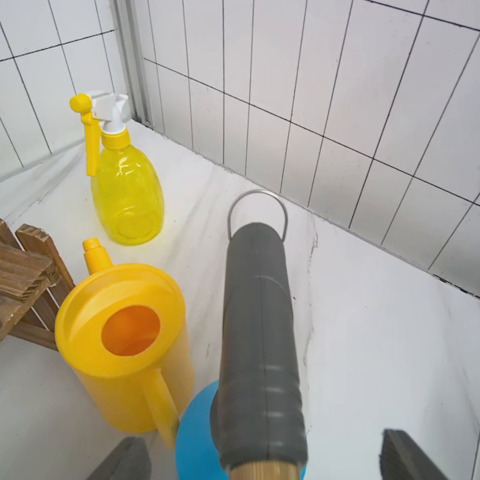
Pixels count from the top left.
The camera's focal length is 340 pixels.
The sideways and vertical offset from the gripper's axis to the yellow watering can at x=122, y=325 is 0.095 m left and 0.069 m down.
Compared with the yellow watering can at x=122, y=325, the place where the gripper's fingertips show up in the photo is lower.
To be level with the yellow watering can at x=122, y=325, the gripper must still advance 0.140 m.
